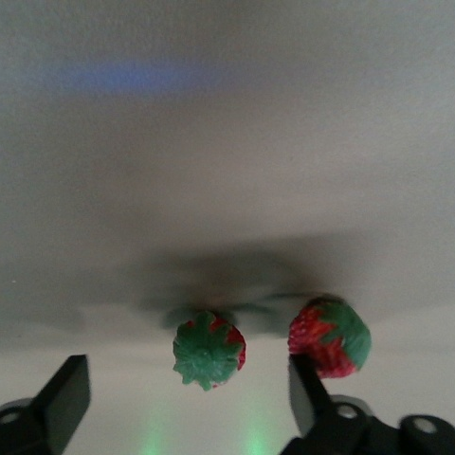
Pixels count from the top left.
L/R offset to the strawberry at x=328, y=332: right by 5.6 cm
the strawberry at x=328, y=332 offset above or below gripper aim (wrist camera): up by 2.1 cm
